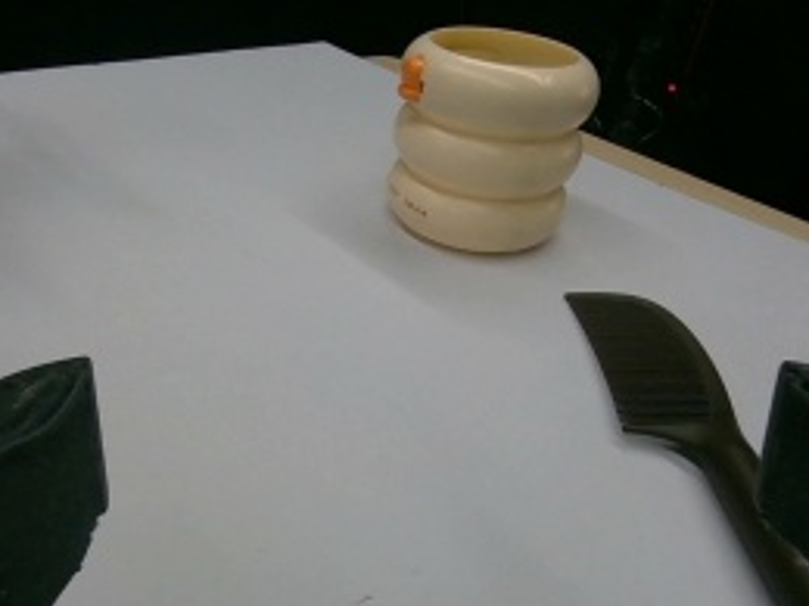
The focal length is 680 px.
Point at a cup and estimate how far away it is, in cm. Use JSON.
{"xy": [499, 88], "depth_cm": 31.4}
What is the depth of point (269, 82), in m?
0.582
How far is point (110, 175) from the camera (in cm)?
41.0
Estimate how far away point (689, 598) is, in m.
0.207
